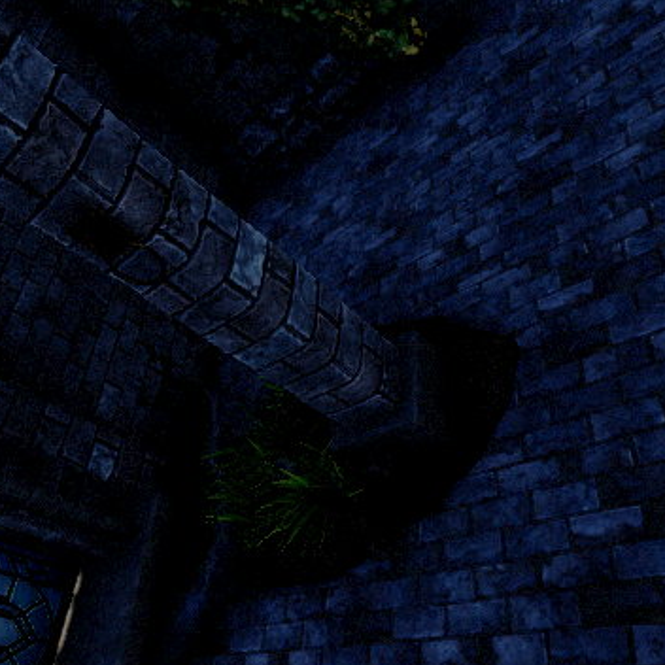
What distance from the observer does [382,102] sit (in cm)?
706

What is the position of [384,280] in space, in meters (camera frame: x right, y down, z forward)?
(0.44, -0.42, 5.33)

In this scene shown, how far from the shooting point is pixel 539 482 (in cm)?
336

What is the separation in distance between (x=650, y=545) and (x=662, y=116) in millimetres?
2832

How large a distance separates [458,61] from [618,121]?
2.39m

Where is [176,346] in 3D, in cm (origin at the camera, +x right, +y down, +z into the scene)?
(-162, 17, 622)

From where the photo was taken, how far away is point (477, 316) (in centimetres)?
437

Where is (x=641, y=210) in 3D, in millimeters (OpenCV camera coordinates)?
(1884, -719, 3919)

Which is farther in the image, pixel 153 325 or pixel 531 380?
pixel 153 325

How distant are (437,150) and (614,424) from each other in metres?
3.37

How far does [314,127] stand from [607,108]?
3732 millimetres

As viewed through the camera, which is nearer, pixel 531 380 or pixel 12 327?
pixel 531 380

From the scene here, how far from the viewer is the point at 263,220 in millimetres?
7667

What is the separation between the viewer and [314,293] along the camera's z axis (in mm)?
3404

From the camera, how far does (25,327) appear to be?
16.4 ft

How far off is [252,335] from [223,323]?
0.16m

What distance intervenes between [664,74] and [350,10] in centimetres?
307

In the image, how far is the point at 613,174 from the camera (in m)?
4.23

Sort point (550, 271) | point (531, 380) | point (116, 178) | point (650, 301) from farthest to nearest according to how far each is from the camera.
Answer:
point (550, 271) > point (531, 380) > point (650, 301) > point (116, 178)

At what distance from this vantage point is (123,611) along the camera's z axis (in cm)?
431

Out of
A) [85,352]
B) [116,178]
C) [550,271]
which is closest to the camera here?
[116,178]

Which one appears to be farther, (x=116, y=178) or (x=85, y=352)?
(x=85, y=352)

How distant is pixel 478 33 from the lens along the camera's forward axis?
6.40 metres
